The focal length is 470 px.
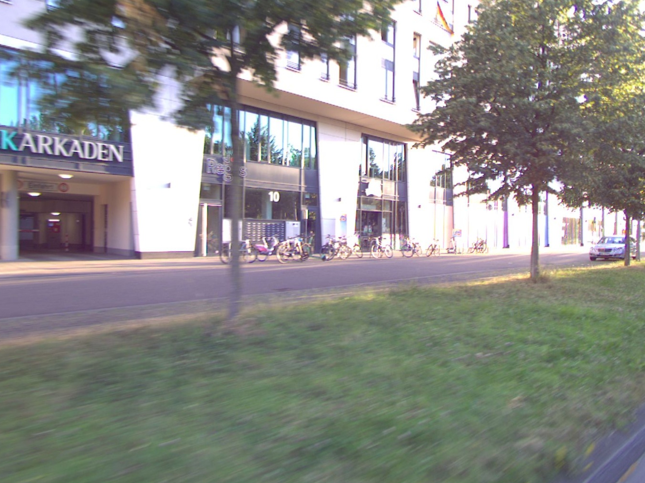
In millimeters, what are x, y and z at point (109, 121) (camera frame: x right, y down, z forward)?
(-2845, -1544, 6183)

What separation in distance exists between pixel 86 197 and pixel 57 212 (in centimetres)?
652

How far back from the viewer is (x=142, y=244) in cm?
1847

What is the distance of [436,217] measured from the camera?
112 feet

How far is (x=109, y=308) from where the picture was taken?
318 inches

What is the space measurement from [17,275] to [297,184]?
14.5 m

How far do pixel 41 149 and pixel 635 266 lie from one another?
2259 centimetres

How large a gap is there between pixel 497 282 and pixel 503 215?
32096mm

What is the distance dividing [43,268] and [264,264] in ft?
23.4

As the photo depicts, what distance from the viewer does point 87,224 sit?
28.5 metres

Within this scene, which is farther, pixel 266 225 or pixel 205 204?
pixel 266 225

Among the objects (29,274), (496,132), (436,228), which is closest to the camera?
(496,132)

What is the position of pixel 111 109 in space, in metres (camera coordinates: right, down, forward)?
(-2.24, -1.35, 4.92)

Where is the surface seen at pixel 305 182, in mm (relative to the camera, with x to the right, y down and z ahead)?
(-909, -2987, 24777)

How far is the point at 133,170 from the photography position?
1820 centimetres

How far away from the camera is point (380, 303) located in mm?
7400

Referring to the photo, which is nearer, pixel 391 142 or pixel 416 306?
pixel 416 306

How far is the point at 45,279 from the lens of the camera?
1143 centimetres

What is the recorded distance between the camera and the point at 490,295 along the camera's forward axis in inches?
388

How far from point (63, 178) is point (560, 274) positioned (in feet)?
64.7

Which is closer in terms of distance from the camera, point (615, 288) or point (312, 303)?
point (312, 303)

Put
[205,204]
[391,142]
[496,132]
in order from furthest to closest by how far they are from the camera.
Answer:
[391,142], [205,204], [496,132]

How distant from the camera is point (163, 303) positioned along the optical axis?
873 centimetres
